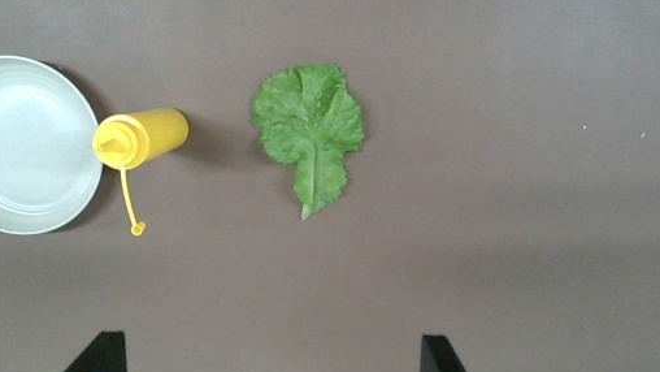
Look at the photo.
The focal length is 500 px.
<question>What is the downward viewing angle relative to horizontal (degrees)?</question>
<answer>roughly 78 deg</answer>
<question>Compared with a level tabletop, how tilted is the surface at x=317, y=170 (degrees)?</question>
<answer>roughly 19 deg</answer>
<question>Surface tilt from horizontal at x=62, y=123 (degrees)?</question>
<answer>roughly 3 deg</answer>
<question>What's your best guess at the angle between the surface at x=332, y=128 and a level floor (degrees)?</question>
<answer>roughly 5 deg</answer>
